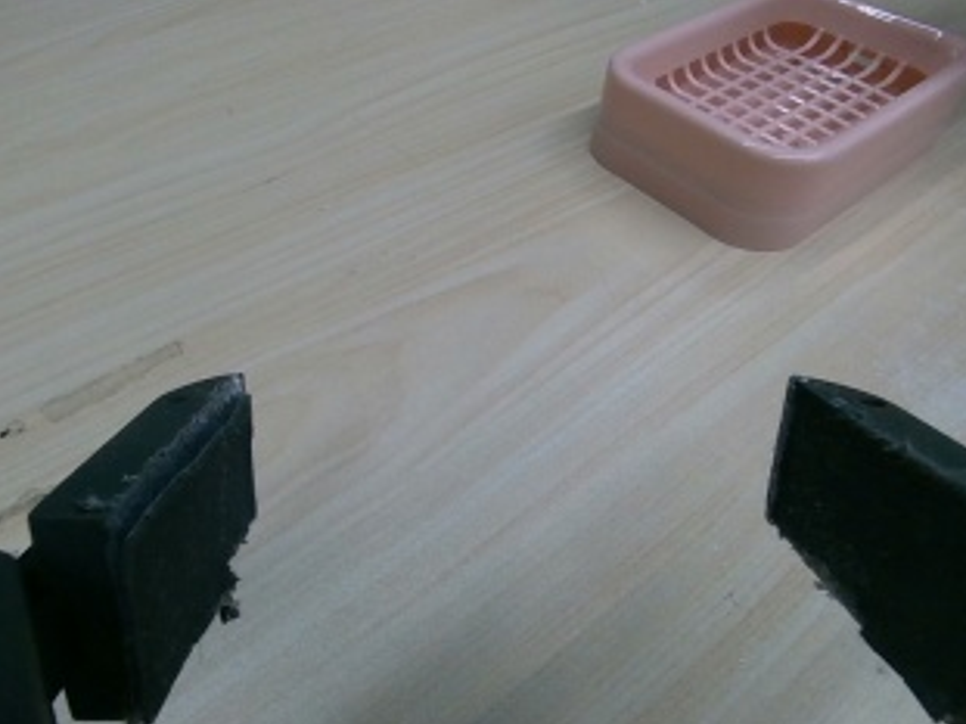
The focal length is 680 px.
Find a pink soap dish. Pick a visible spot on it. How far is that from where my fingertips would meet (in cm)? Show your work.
Where the fingertips would meet: at (511, 414), depth ≈ 11.4 cm
Pink soap dish: at (771, 107), depth ≈ 24.8 cm
Forward = object depth - fingertip depth = 24.8 - 11.4 = 13.4 cm
Right of the fingertips ≈ 10.8 cm
Down from the fingertips ≈ -10.5 cm
Distance = sqrt(forward^2 + right^2 + down^2) = sqrt(13.4^2 + 10.8^2 + (-10.5)^2) = 20.2 cm
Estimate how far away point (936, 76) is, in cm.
22.6
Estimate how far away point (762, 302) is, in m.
0.21
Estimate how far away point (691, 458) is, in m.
0.17
